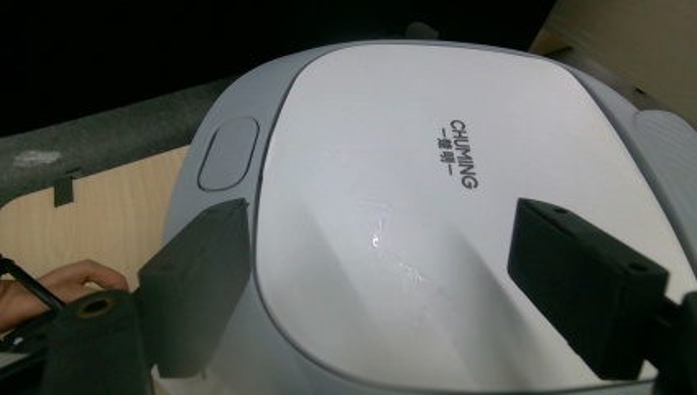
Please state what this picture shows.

The picture shows a white and grey appliance viewed from above, with the two dark jaws of a gripper in front of it.

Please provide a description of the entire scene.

A rounded appliance with a glossy white top and a grey surround occupies most of the view, and light reflects from its surface. Two dark gripper jaws extend into the view from the lower left and lower right. Part of a person's hand is visible at the left edge, near a light wood-coloured surface, and the background at the top is largely black.

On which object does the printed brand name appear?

The printed brand name is on the white top panel of the appliance.

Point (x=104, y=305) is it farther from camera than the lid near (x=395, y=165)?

no

